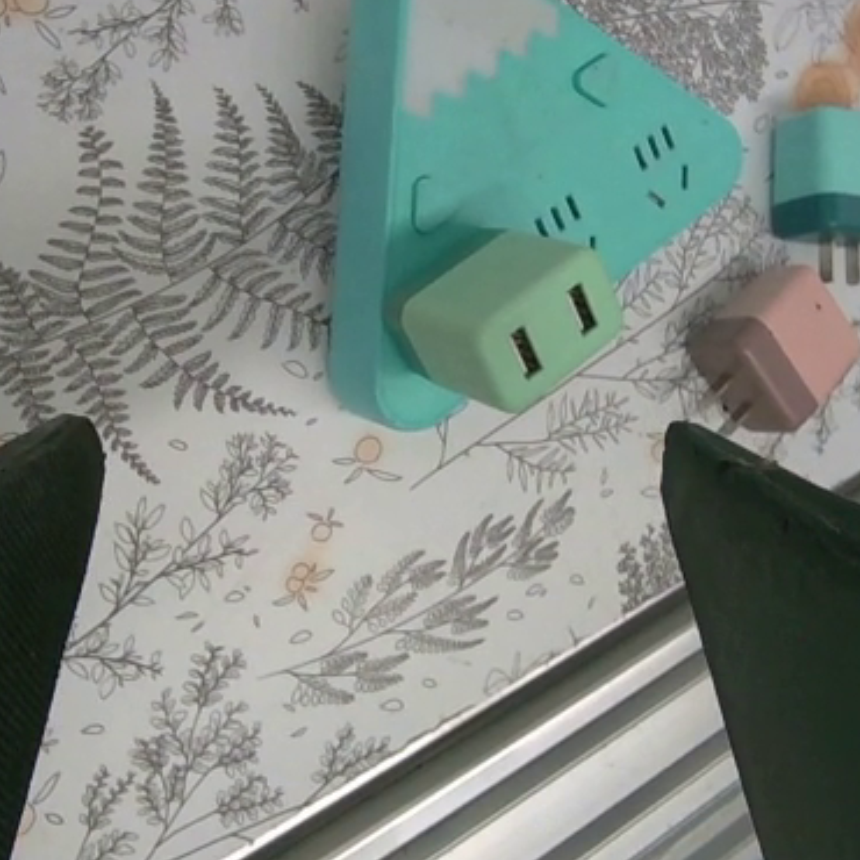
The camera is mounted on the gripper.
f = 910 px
**Question:** After spinning the image half a turn, is the teal plug located at <835, 156> on the left-hand side?
**Answer:** yes

**Question:** Suppose the image is mirrored top-to-bottom; is the green plug located at <521, 314> then positioned higher in it than the teal plastic power strip?
**Answer:** yes

**Question:** Seen from the camera, in which direction would pushing the teal plug located at <835, 156> sideways first bring it nearer to the green plug located at <521, 314>: left or right?
**Answer:** left

**Question:** If a depth cutoff kept only the closer of the green plug located at <521, 314> and the teal plug located at <835, 156>, would the green plug located at <521, 314> be kept?
**Answer:** yes

